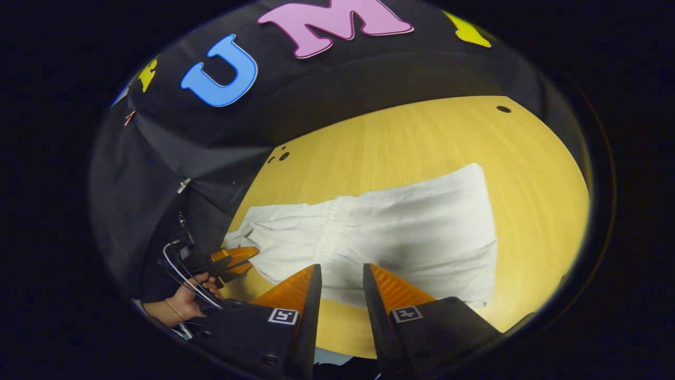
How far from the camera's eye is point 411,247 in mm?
217

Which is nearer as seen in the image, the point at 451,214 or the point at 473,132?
the point at 451,214

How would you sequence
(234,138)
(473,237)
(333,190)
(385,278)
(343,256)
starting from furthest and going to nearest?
(234,138)
(333,190)
(343,256)
(473,237)
(385,278)

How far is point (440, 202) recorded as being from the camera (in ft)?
0.75

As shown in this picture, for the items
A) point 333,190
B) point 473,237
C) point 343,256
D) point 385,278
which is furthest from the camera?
point 333,190

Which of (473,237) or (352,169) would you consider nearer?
(473,237)

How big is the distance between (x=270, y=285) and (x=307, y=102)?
66.2cm

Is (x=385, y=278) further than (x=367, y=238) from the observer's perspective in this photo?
No

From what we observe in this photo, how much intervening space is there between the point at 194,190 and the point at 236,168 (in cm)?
33.7

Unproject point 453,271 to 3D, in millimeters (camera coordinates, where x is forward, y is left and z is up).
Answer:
(162, -151, -115)

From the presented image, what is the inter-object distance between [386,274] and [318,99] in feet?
2.08

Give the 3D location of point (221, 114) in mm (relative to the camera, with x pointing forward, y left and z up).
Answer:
(459, 450, 348)

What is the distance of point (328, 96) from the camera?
1.714 feet

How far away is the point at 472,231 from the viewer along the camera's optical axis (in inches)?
7.17

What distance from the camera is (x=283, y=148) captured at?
2.435ft

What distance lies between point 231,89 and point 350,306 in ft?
2.39

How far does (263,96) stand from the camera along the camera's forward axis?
463mm

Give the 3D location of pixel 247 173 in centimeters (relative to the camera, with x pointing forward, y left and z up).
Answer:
(72.9, 44.4, 11.5)

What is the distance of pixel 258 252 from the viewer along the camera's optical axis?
1.186ft

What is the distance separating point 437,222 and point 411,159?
201 mm

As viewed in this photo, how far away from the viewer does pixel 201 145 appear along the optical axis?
53.0 centimetres

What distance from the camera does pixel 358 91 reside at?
1.636 ft

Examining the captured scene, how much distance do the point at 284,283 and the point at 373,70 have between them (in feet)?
2.10
